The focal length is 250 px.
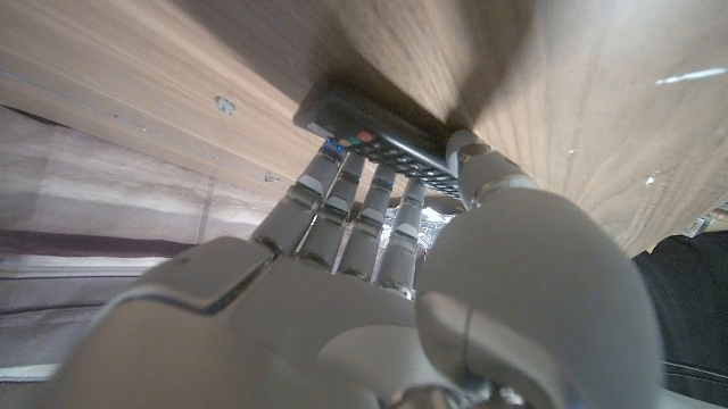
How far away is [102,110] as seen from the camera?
0.676 feet

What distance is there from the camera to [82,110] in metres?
0.22

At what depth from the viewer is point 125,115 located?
202 mm

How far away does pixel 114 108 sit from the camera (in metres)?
0.19

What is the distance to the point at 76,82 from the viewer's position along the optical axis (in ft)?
0.53

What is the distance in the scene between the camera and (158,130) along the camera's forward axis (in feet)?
0.72

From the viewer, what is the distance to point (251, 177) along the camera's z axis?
0.31 meters

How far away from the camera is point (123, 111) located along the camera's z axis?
19.5 centimetres
